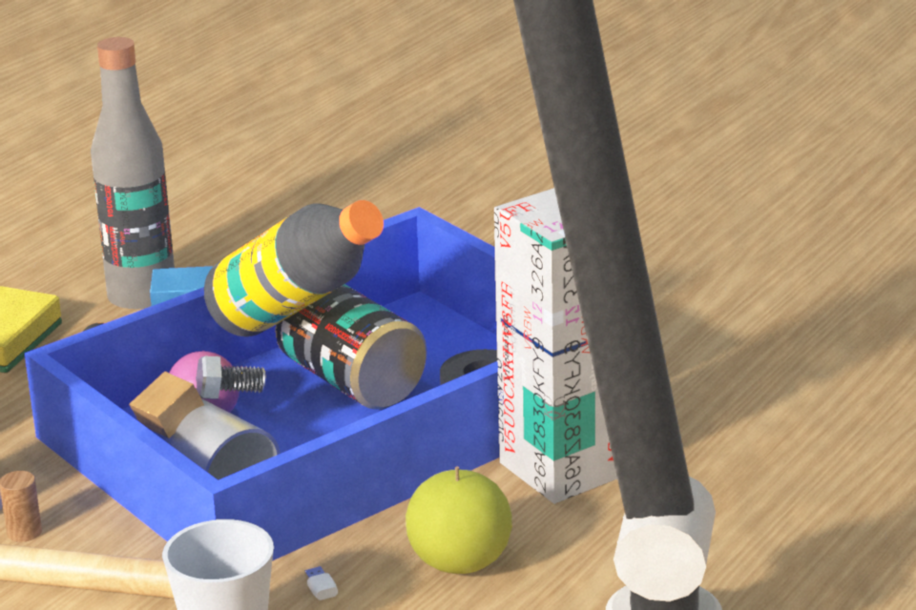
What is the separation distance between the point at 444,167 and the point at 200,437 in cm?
61.3

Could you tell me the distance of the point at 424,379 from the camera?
72.30 inches

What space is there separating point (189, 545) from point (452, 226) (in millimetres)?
482

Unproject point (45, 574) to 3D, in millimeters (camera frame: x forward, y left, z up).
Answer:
(1590, 286, -187)

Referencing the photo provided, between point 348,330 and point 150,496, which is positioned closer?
point 150,496

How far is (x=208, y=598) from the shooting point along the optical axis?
4.853 ft

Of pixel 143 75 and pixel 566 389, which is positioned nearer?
pixel 566 389

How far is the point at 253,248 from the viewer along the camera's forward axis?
5.733ft

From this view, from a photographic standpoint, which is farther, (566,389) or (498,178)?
(498,178)

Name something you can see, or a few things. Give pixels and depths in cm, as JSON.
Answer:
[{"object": "can", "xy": [356, 347], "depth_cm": 176.0}, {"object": "block", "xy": [166, 404], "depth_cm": 166.7}]

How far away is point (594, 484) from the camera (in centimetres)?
169.3

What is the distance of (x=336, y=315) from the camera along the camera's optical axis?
1790 millimetres

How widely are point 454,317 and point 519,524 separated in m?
0.312

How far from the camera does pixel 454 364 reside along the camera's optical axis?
1818mm

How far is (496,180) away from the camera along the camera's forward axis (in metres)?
2.168

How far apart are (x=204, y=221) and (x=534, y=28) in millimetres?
852

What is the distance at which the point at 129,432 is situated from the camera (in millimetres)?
1641

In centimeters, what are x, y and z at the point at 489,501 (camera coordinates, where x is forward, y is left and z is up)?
(157.5, -2.1, -13.5)
